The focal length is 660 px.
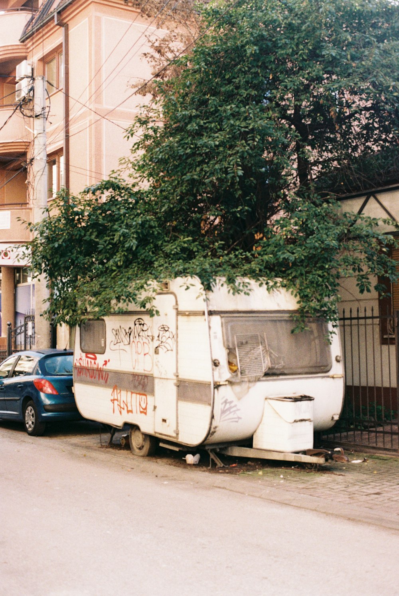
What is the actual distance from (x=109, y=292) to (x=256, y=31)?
4805 millimetres

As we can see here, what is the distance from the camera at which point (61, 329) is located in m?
21.7

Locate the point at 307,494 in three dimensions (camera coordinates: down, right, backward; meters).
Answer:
(2.15, 1.18, -7.25)

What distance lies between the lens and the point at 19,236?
2345 cm

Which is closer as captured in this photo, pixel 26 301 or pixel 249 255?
pixel 249 255

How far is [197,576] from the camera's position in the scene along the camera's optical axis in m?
4.68

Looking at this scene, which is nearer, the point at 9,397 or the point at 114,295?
the point at 114,295

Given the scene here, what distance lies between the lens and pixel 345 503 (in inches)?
270

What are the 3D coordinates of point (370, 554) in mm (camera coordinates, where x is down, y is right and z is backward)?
(2029, 1352, -5227)

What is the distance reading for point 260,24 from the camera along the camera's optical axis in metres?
10.5

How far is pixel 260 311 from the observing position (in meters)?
8.74

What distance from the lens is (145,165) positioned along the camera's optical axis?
11711 millimetres

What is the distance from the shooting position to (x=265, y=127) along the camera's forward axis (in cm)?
988

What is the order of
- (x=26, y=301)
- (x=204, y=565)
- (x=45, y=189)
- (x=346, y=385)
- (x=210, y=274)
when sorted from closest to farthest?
(x=204, y=565) < (x=210, y=274) < (x=346, y=385) < (x=45, y=189) < (x=26, y=301)

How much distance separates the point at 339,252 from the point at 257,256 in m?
1.25

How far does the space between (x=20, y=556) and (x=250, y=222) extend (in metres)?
7.61

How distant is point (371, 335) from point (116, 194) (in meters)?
5.50

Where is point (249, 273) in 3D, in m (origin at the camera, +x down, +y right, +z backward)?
(-0.33, 0.69, -9.00)

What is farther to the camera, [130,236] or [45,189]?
[45,189]

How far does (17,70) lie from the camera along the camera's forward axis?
70.6 feet

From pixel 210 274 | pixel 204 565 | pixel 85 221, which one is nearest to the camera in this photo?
pixel 204 565

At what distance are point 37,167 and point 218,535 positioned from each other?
1162cm

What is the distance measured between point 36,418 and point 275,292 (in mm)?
5331
